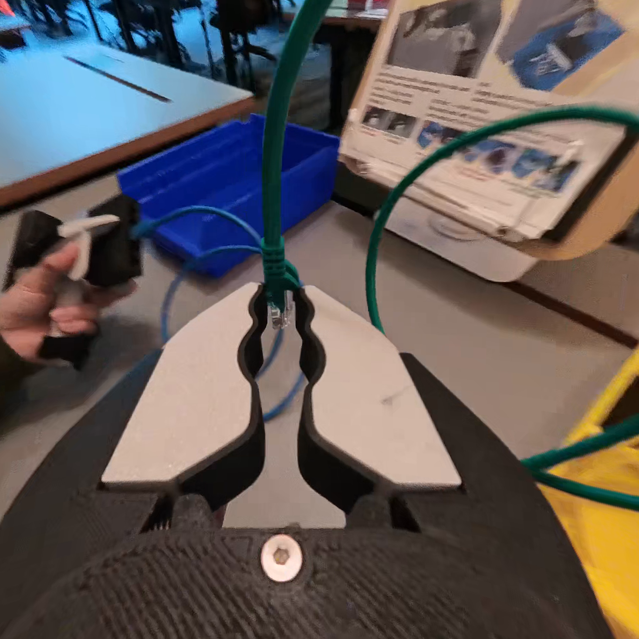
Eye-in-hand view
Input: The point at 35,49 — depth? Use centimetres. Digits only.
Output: 397.4
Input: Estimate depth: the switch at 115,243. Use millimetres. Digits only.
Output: 323
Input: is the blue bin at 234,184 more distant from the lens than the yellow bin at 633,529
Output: Yes
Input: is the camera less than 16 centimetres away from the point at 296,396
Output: No
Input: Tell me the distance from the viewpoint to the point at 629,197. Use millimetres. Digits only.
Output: 335
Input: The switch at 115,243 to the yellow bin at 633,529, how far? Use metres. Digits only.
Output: 0.501
